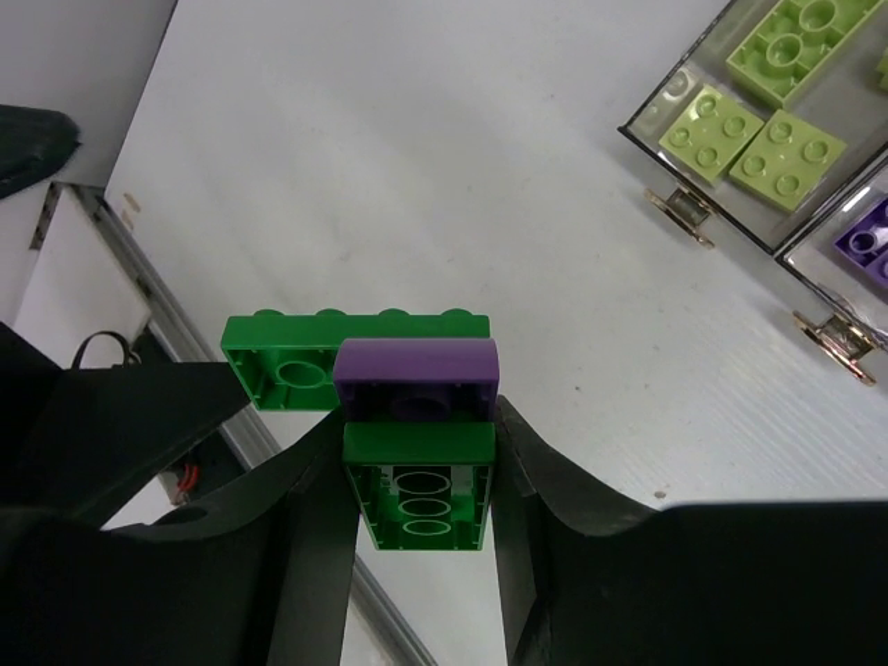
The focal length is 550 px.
Prompt: Edge to edge, how wide is the green lego at 713,131, in cm?
Response: 3.1 cm.

Prompt: What's the span of the purple lego at 418,380 along its longest direction, in cm?
Response: 3.2 cm.

Prompt: Quick one: depth of the green brick at 421,477, in cm?
Response: 13.0 cm.

Prompt: what depth is the green lego at 713,131 at
I need it in cm.
Response: 24.5 cm.

Prompt: Can you estimate how far the green lego at 713,131 is from the purple lego at 418,380, in cm?
Response: 21.1 cm.

